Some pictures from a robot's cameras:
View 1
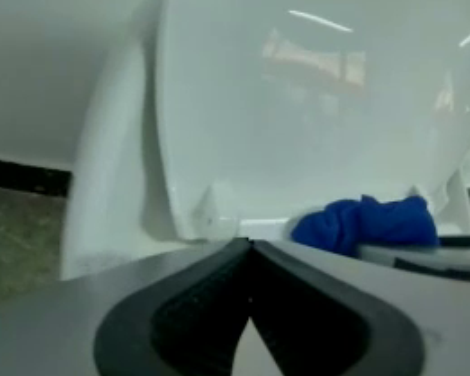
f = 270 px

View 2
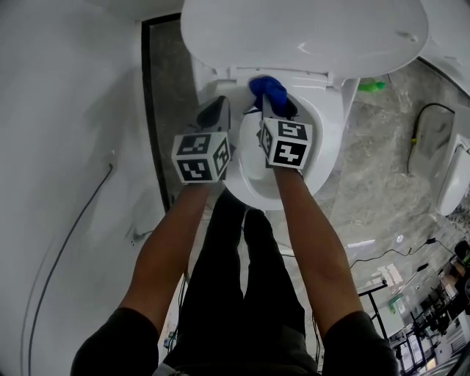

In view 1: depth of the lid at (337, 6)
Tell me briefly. Roughly 13.8cm.
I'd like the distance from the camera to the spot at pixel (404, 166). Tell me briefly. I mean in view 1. 25.4cm or so.
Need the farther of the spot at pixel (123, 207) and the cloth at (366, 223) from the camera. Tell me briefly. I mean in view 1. That's the cloth at (366, 223).
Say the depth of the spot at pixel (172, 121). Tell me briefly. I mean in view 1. The depth is 14.1cm.
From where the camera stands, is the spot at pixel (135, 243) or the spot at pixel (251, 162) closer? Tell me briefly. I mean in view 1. The spot at pixel (135, 243) is in front.
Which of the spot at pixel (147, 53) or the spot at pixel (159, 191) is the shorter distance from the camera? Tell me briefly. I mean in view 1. The spot at pixel (147, 53) is closer.
